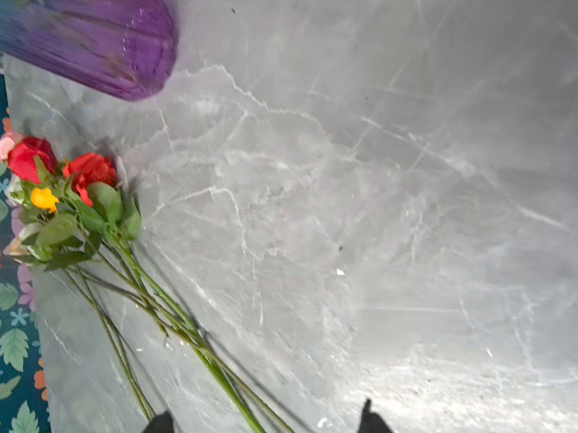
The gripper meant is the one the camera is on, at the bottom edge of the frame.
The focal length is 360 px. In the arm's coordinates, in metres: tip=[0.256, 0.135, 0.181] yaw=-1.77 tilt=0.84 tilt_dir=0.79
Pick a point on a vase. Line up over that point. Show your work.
Vase: at (83, 22)
Going straight down, the gripper lands at: (448, 305)
Gap right in the image ≈ -0.266 m
Gap up in the image ≈ 0.206 m
Image right, in the arm's axes = (cos(yaw), sin(yaw)) = (cos(-1.77), sin(-1.77)) = (-0.198, -0.980)
Image up, in the arm's axes = (-sin(yaw), cos(yaw)) = (0.980, -0.198)
Move = gap right · image right + gap up · image up = -0.266 · (-0.198, -0.980) + 0.206 · (0.980, -0.198) = (0.255, 0.220) m
Goal = tip + move = (0.256, 0.135) + (0.255, 0.220) = (0.511, 0.355) m
Distance to move = √(0.255² + 0.220²) = 0.337 m
Lined up before the move (within 0.02 m)? 0.337 ≥ 0.02, so no
